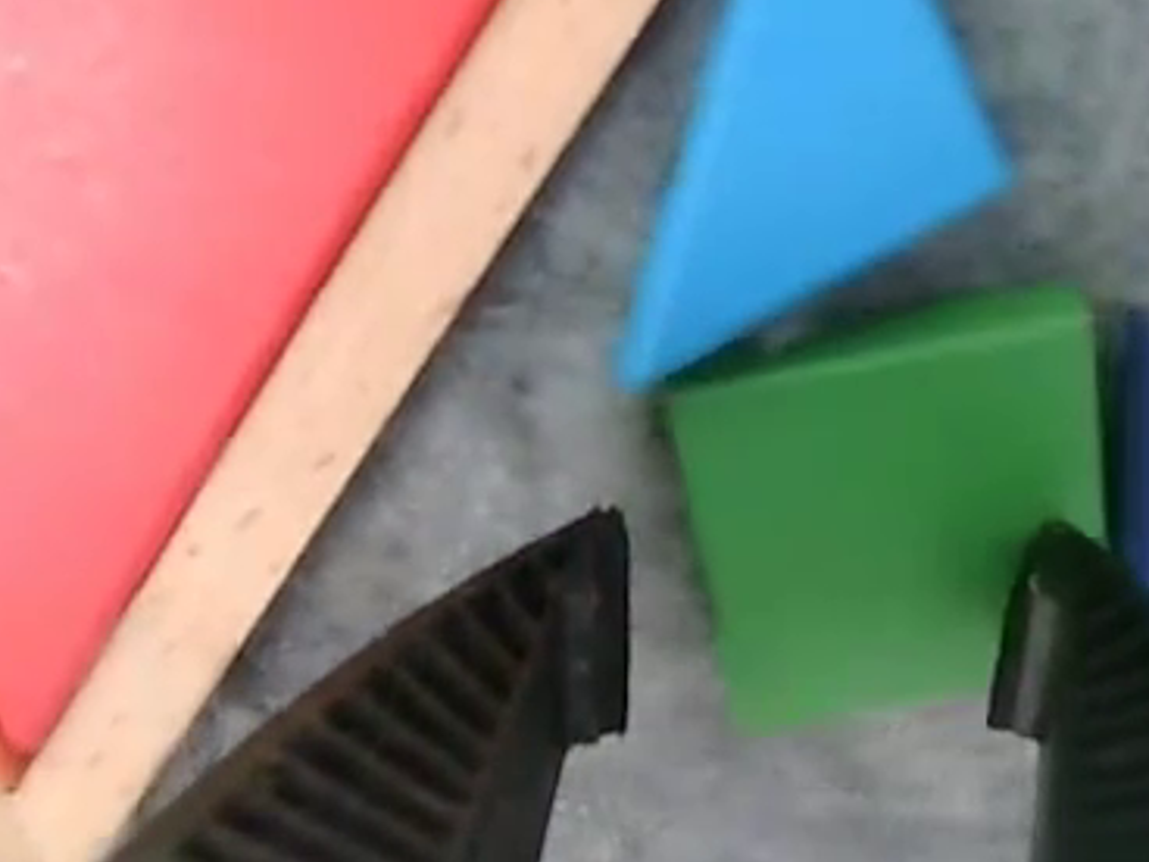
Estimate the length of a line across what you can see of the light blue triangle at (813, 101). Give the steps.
Physical size ≈ 2.4 cm
Edge pixels: (704, 69), (1006, 159)
Size in pixels = √((1006 − 704)² + (159 − 69)²) = 315 px
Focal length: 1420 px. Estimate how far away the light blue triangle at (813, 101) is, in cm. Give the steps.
Depth = focal length × physical size ÷ size in pixels = 1420 × 2.4 ÷ 315 = 10.8 cm
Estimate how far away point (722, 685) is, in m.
0.137
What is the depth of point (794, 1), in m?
0.103
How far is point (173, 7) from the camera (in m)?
0.103
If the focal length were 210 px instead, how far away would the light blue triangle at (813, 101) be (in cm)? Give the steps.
Depth = focal length × physical size ÷ size in pixels = 210 × 2.4 ÷ 315 = 1.6 cm
